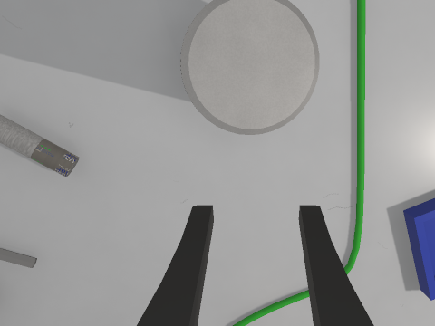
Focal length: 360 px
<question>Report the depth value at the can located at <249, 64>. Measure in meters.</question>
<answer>0.18 m</answer>
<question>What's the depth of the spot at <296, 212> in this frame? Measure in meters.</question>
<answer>0.33 m</answer>
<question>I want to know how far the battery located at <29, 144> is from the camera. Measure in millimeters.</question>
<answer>275 mm</answer>
